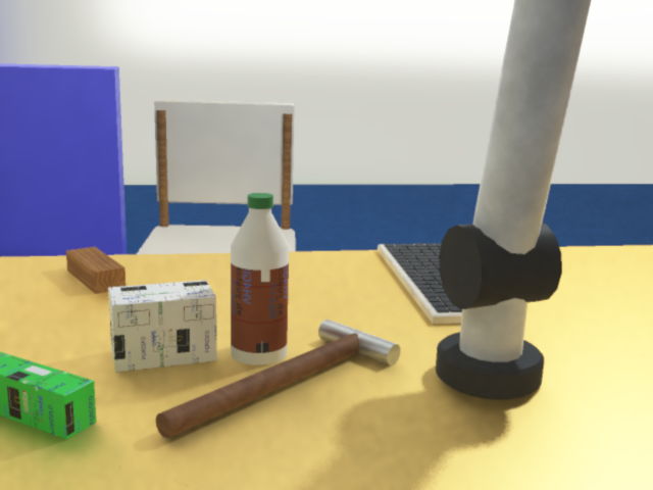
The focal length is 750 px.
The range from the camera to the hammer at pixel (278, 376) is 81.5 centimetres.
The distance between the lens and pixel (77, 475) is 65.9 centimetres.
As the crow flies, the bottle at pixel (259, 286) to the box at pixel (162, 325) is 11.9 centimetres.
The distance from the camera to the bottle at pixel (259, 286) is 86.1 centimetres.
Taking pixel (484, 397) as the reference, the block at pixel (95, 268) is farther away by 28.9 centimetres.
By my estimate, the box at pixel (162, 325) is 86.0 centimetres from the camera.
